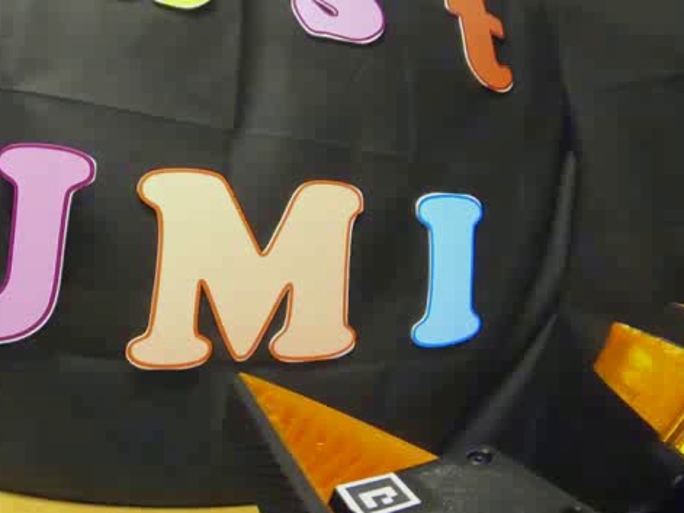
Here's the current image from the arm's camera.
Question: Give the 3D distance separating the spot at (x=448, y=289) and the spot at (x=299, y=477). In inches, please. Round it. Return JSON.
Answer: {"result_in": 27}

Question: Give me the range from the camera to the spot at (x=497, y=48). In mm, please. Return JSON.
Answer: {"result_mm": 938}

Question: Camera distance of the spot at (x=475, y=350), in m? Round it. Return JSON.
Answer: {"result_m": 0.83}

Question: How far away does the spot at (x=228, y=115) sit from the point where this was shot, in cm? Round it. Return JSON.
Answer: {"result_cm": 62}

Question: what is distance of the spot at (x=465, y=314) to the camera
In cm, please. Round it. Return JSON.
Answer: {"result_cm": 80}

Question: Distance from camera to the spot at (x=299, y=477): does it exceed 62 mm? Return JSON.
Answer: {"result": true}

